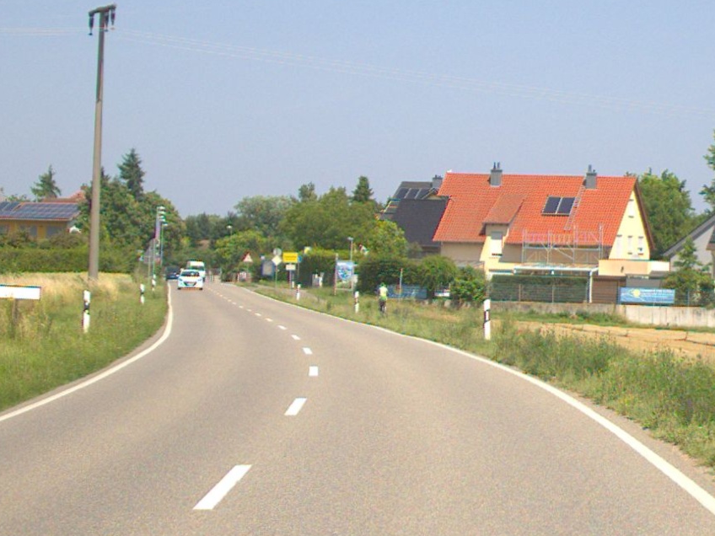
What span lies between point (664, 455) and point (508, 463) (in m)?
1.64

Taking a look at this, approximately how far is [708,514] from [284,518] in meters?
2.62

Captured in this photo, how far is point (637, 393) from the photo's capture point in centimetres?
3312

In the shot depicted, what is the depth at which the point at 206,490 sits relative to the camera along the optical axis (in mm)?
20119

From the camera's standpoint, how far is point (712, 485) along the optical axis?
1991 cm

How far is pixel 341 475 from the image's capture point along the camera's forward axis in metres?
21.1

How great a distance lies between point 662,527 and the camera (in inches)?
669

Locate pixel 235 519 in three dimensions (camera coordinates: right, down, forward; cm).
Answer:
(-75, 153, 1772)

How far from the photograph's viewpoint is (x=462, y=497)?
19248 mm

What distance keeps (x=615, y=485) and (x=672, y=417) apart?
8212mm

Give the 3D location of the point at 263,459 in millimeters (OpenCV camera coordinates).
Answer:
(-749, 1520, 23129)

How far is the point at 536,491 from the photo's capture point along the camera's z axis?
64.7 ft

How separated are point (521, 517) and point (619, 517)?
61cm

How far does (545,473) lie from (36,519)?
16.6 feet

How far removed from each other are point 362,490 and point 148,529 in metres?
3.12

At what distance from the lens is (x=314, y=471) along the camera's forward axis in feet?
71.9

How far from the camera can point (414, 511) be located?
1827 cm

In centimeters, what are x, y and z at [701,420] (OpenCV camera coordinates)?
(309, 136, 2582)
